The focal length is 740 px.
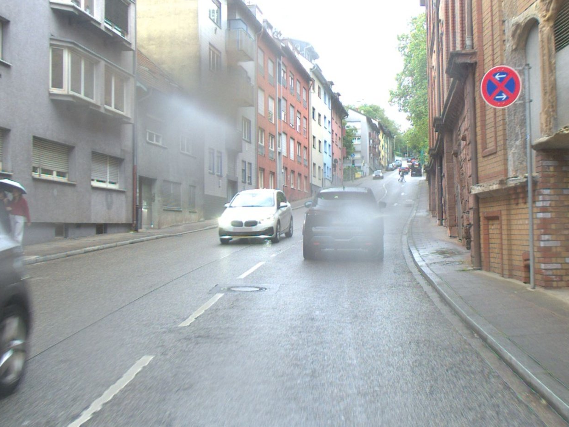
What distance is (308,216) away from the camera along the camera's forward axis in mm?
15858

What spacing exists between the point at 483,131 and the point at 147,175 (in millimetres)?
20249

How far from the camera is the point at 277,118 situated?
5829 cm

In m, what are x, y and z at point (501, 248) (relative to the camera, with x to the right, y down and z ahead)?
(3.71, 0.58, 12.54)

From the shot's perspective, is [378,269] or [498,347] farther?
[378,269]

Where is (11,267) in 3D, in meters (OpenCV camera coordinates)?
(-2.04, 0.38, 5.70)

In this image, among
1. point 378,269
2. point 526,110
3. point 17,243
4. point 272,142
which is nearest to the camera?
point 17,243

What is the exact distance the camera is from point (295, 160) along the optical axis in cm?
6629

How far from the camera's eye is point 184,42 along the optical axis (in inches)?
1547

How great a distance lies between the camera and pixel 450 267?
547 inches

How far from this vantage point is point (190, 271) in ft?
47.9

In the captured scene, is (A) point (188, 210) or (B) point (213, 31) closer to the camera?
(A) point (188, 210)

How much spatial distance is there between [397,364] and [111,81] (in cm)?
2403

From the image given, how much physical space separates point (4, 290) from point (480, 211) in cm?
969

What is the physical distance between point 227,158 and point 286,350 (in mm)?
36855

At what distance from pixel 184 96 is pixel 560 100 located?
28280 mm

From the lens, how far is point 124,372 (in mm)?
6586

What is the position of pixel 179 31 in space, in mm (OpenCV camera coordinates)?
(-5562, -9162, 39360)

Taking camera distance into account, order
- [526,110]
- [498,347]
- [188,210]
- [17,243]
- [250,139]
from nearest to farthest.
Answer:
[17,243] → [498,347] → [526,110] → [188,210] → [250,139]

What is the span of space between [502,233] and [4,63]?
574 inches

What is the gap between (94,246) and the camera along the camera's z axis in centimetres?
2223

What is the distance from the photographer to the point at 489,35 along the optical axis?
41.9 ft

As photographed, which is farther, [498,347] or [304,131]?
[304,131]
